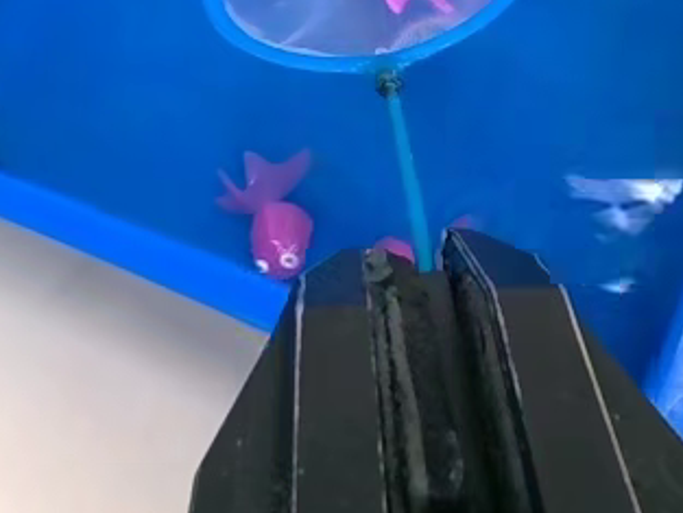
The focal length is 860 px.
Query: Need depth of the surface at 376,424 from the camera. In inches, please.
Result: 2.5 in
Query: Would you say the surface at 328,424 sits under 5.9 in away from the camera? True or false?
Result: True
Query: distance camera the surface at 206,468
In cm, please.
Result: 6.4 cm
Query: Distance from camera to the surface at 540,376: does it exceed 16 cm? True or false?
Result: False
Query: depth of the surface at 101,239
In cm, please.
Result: 19.3 cm
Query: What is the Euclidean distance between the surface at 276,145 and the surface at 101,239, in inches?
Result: 2.5 in
